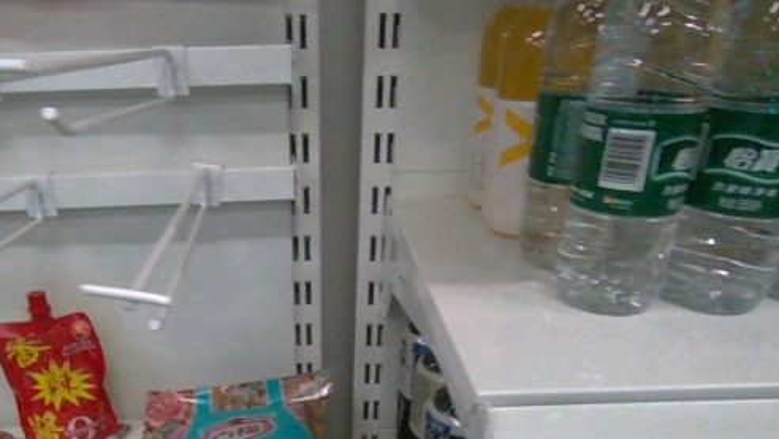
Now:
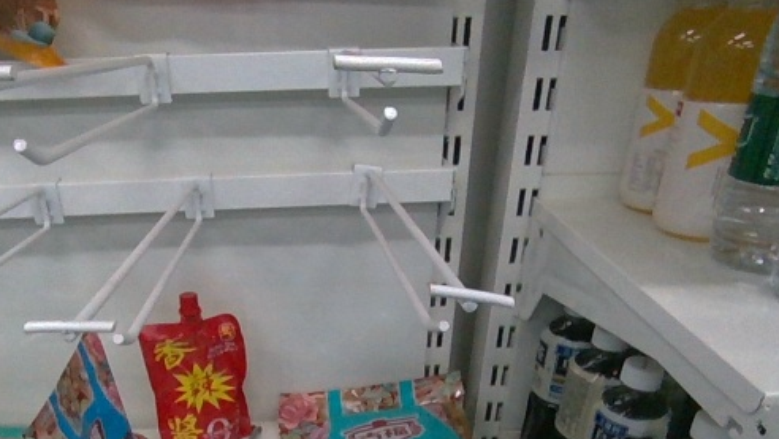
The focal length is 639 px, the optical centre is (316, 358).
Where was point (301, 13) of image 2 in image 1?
[127, 12]
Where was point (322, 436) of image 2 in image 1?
[182, 434]
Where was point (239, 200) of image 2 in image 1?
[80, 199]
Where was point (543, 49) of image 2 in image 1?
[380, 47]
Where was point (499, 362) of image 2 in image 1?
[371, 360]
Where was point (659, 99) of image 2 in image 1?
[485, 96]
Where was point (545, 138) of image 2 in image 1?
[392, 136]
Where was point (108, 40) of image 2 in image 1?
out of view
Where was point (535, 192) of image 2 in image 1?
[388, 190]
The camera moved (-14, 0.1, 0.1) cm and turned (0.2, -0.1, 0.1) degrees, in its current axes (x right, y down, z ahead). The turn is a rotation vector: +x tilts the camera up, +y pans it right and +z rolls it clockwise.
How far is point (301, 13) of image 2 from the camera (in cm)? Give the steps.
Same point in image 1: (127, 12)
Lens distortion: small
Corrected for the turn = (127, 12) rotated by (-0.2, 0.1, -0.1) degrees = (128, 15)
Shift in x = 128 − 301 = -173 px
Pixels from centre = 128 − 316 = -188 px
Depth = (focal length × move right − pixels from centre × move ahead) / shift = (639 × (-14) − (-188) × 0.1) / (-173) = (-8946 − (-18.8)) / (-173) = -8927.2 / (-173) = 51.6 cm
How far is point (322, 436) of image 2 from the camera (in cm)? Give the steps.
Same point in image 1: (182, 434)
Lens distortion: small
Corrected for the turn = (182, 434) rotated by (-0.2, 0.1, -0.1) degrees = (183, 436)
Shift in x = 183 − 322 = -139 px
Pixels from centre = 183 − 316 = -133 px
Depth = (focal length × move right − pixels from centre × move ahead) / shift = (639 × (-14) − (-133) × 0.1) / (-139) = (-8946 − (-13.3)) / (-139) = -8932.7 / (-139) = 64.3 cm
